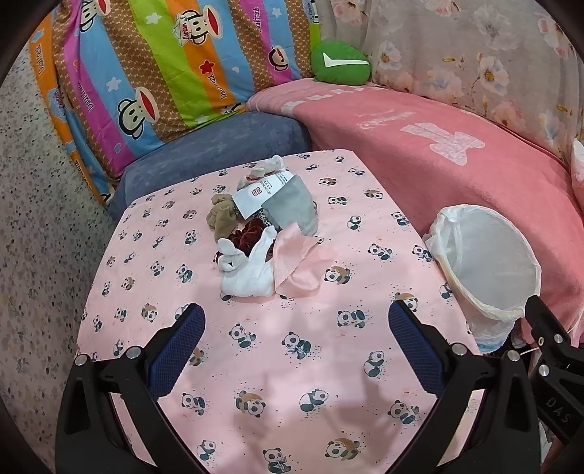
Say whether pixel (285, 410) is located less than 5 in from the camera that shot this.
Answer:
no
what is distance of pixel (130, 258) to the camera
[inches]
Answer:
I'd estimate 14.7 in.
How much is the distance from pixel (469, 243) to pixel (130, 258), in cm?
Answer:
Straight line: 72.9 cm.
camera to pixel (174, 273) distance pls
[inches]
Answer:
The camera is 13.1 in from pixel (174, 273).
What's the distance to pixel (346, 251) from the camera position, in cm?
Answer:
About 32.6 cm.
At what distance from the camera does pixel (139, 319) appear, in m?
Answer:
Its depth is about 0.277 m.
